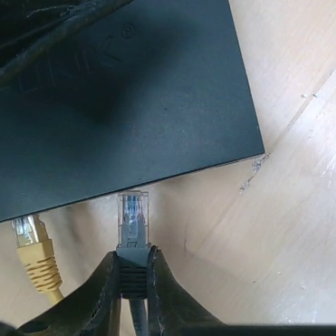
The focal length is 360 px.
the yellow plug at (33,247) len = 3.7 centimeters
the yellow plug at (33,247) span across = 1.4 centimeters
the yellow plug at (33,247) ↔ the switch at (84,110) distance = 6.3 centimeters
